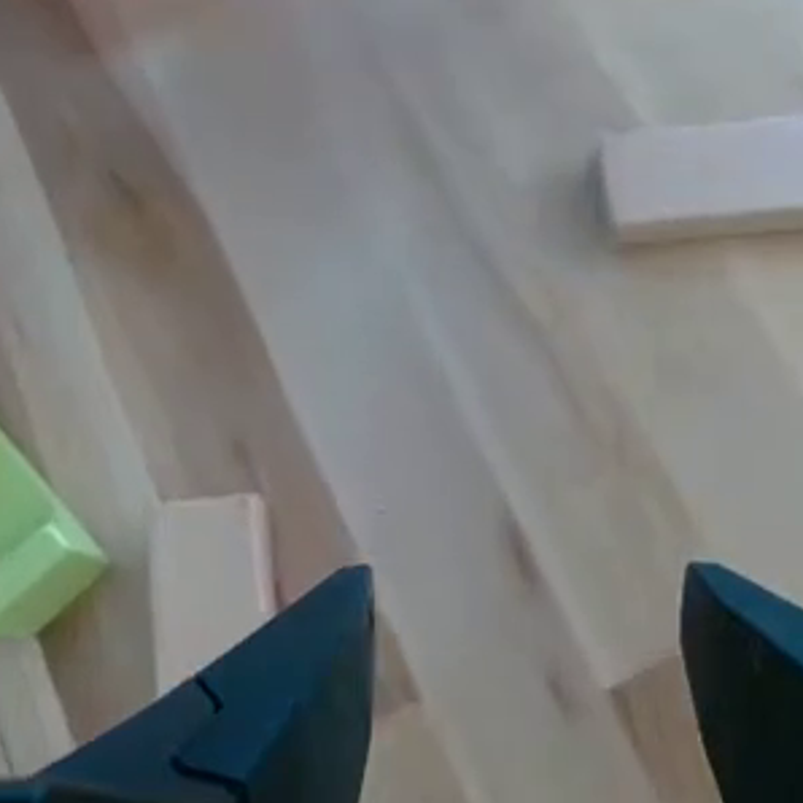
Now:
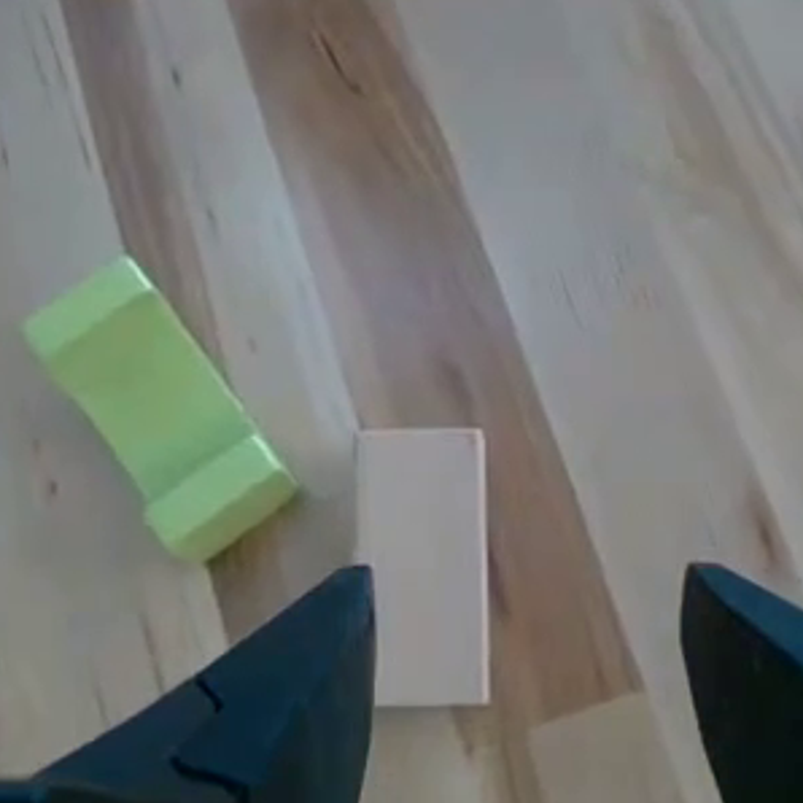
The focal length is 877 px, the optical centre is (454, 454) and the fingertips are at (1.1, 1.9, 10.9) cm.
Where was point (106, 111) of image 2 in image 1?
out of view
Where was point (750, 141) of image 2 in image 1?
[486, 209]
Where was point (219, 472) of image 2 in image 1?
[20, 558]
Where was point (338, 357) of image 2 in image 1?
[138, 441]
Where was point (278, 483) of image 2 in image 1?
[79, 560]
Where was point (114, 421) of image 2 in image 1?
out of view
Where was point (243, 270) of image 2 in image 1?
[50, 375]
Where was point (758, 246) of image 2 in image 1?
[498, 300]
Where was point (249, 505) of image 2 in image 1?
[56, 582]
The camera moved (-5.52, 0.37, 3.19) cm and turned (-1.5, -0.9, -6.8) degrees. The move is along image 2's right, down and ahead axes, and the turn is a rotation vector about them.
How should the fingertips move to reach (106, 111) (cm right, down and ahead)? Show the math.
Same point in image 1: out of view, so can't triangulate
Estimated depth ≈ 22.9 cm
Right of the camera = (x − centre x) × depth ÷ focal length = (106 − 454) × 22.9 ÷ 877 = -9.1 cm
Down from the camera = (y − centre y) × depth ÷ focal length = (111 − 454) × 22.9 ÷ 877 = -9.0 cm
From the fingertips = (right, down, depth) − fingertips = (-9.1, -9.0, 22.9) − (1.1, 1.9, 10.9) = (-10.2, -10.9, 12.0) cm
Between the fingers? no
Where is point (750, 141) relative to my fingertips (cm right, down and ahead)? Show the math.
Same point in image 1: (486, 209)
Lens distortion: small
With the camera's turn undone = (486, 209) rotated by (1.5, 0.9, 6.8) degrees = (530, 190)
Disparity in x = 530 − 750 = -220 px
Pixels from centre = 530 − 454 = 76 px
Depth = (focal length × move right − pixels from centre × move ahead) ÷ disparity = (877 × (-5.52) − 76 × 3.19) ÷ (-220) = (-4841.04 − 242.44) ÷ (-220) = -5083.48 ÷ (-220) = 23.1 cm
Right of the camera = (x − centre x) × depth ÷ focal length = (750 − 454) × 23.1 ÷ 877 = 7.8 cm
Down from the camera = (y − centre y) × depth ÷ focal length = (141 − 454) × 23.1 ÷ 877 = -8.2 cm
From the fingertips = (right, down, depth) − fingertips = (7.8, -8.2, 23.1) − (1.1, 1.9, 10.9) = (6.7, -10.1, 12.2) cm
Between the fingers? no
